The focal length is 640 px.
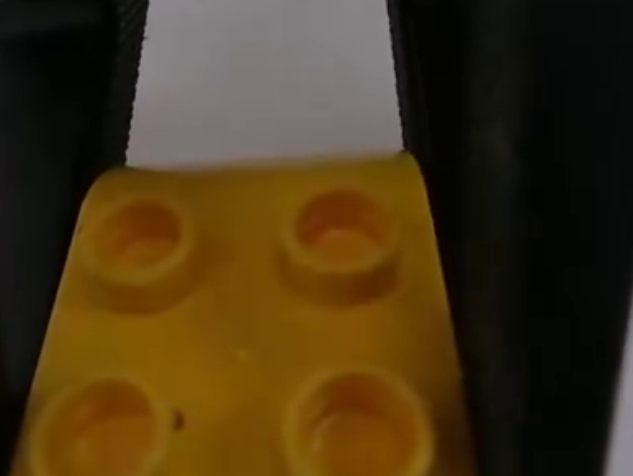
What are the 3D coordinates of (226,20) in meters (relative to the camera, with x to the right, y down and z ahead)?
(-0.026, -0.063, 0.182)

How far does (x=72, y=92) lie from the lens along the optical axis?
7.7 cm

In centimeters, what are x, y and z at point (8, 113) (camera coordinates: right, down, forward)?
(-3.7, -1.5, 7.3)

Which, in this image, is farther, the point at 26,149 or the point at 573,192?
the point at 26,149

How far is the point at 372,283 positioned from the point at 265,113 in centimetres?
11.1

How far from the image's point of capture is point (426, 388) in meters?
0.05

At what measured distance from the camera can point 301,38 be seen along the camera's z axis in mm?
177

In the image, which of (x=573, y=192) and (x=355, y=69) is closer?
(x=573, y=192)

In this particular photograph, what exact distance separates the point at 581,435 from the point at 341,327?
0.76 inches

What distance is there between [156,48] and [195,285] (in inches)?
5.29

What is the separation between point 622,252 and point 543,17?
0.01 metres

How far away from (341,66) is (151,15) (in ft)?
0.20

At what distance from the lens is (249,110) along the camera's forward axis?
158 mm

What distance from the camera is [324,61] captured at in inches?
6.73

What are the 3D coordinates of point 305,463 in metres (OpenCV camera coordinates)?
(-0.001, 0.016, 0.045)

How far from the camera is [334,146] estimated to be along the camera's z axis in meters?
0.15

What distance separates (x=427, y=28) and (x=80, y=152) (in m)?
0.04

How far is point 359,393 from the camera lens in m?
0.05

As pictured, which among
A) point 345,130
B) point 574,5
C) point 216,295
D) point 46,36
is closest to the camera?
point 574,5

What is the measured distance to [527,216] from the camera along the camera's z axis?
4.0 centimetres

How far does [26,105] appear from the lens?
0.241 feet

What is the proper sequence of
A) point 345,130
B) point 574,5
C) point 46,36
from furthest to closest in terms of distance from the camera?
point 345,130, point 46,36, point 574,5
